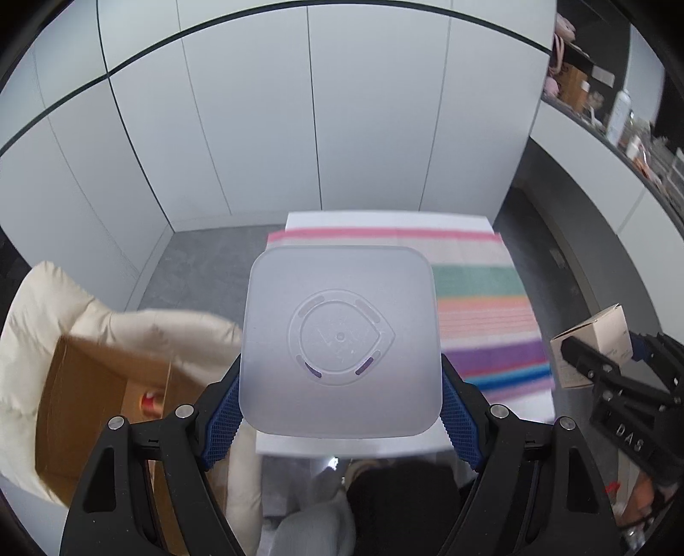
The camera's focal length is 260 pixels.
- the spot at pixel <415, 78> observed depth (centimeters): 67.2
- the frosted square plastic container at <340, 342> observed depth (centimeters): 9.7
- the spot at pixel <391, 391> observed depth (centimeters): 8.9
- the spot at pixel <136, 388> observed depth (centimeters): 40.7
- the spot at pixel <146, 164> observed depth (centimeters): 91.4
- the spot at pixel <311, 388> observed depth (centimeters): 9.1
